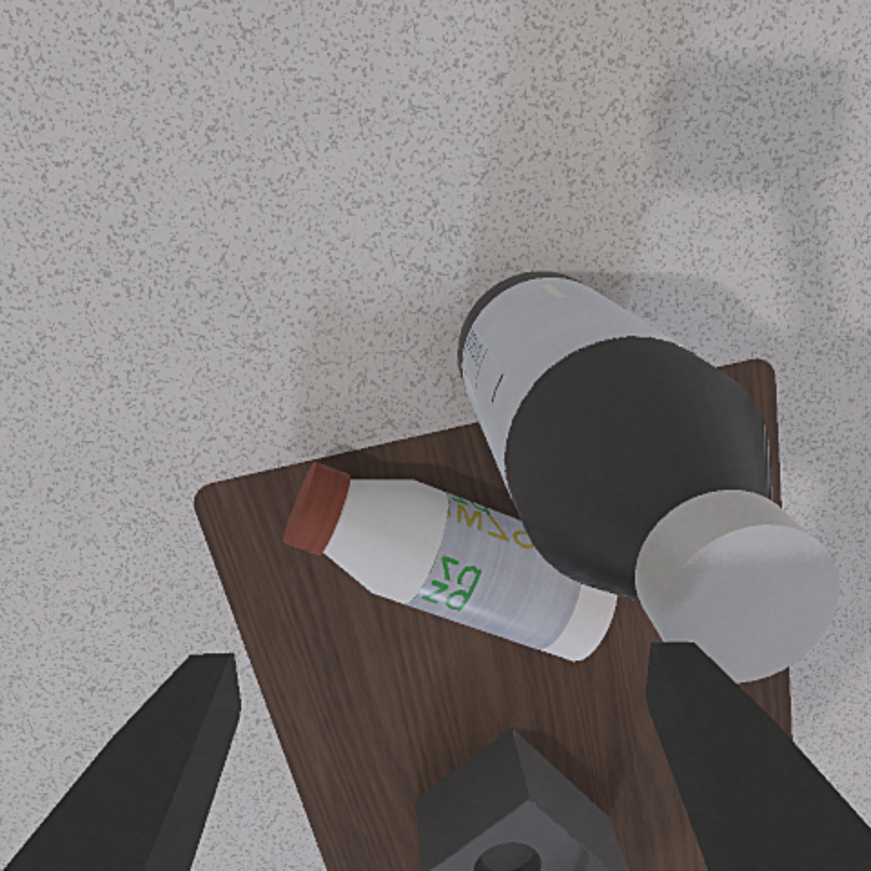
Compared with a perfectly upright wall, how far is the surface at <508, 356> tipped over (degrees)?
0 degrees
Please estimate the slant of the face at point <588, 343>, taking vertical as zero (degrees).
0 degrees
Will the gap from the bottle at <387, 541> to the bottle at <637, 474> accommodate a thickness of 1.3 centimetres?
Yes
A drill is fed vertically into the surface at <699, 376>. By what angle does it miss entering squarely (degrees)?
64 degrees
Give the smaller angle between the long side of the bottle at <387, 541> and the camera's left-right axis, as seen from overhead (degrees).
25 degrees
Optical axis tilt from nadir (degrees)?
21 degrees
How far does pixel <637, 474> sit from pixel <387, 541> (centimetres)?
12.9 centimetres
